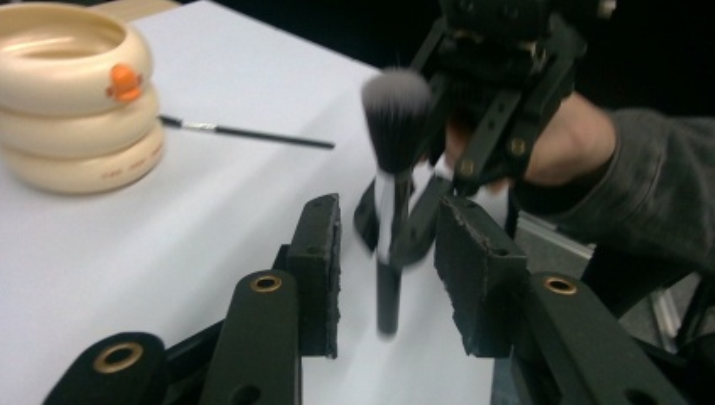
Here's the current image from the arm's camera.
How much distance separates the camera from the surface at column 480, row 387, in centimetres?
In camera coordinates, the surface at column 480, row 387 has a depth of 23.7 cm.
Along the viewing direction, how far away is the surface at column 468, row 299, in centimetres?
The estimated depth of the surface at column 468, row 299 from the camera is 8.0 cm.
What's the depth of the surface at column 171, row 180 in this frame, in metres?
Looking through the camera, the surface at column 171, row 180 is about 0.293 m away.
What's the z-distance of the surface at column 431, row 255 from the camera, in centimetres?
The surface at column 431, row 255 is at a depth of 30.3 cm.
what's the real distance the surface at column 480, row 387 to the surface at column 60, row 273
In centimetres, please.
A string stretched from the surface at column 480, row 387 to the surface at column 60, row 273 would measure 27.2 cm.
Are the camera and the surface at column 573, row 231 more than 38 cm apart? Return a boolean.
False
